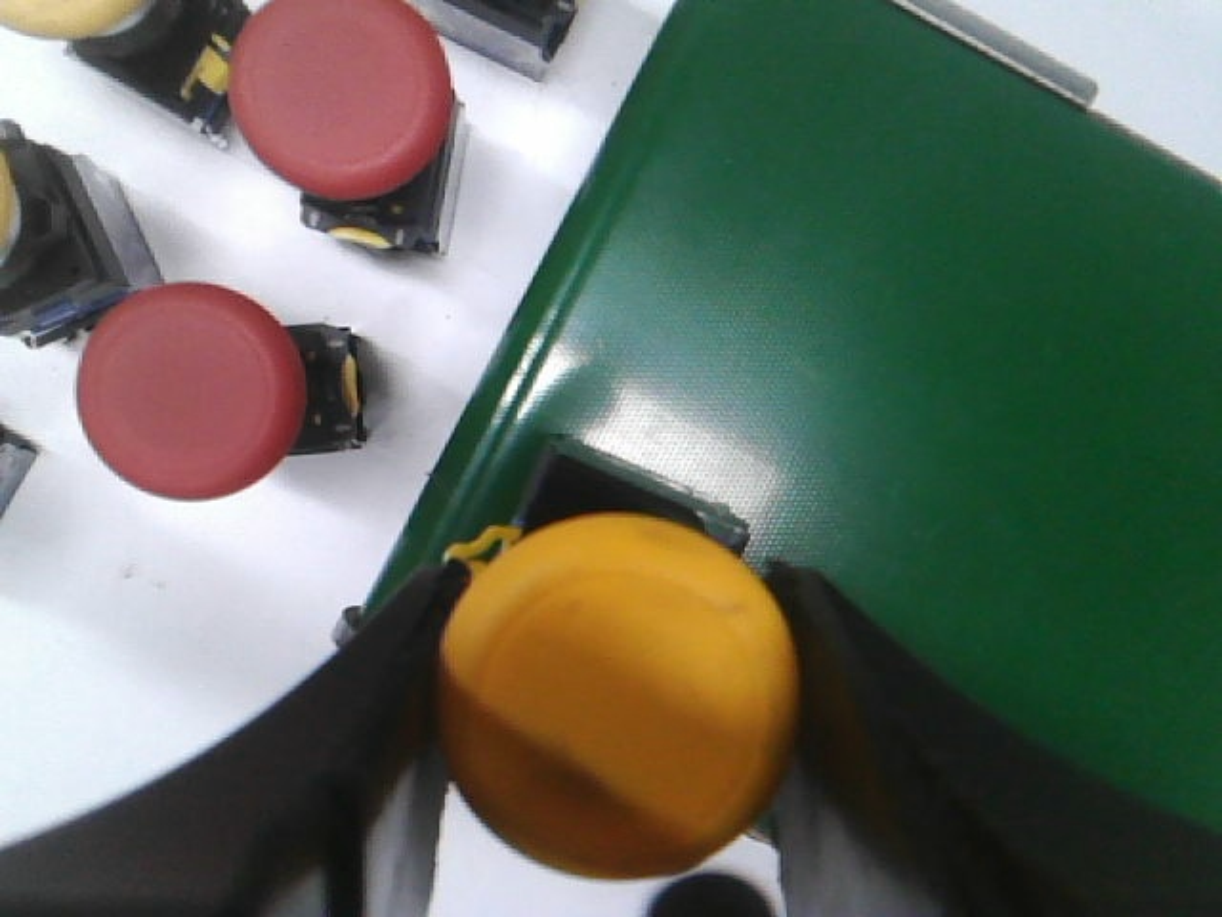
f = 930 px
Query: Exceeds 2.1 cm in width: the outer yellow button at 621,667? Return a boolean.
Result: True
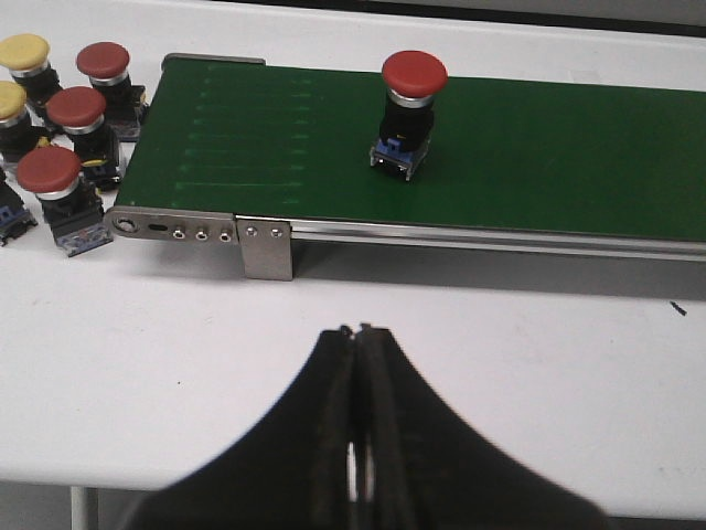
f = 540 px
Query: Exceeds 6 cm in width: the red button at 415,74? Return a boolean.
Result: False
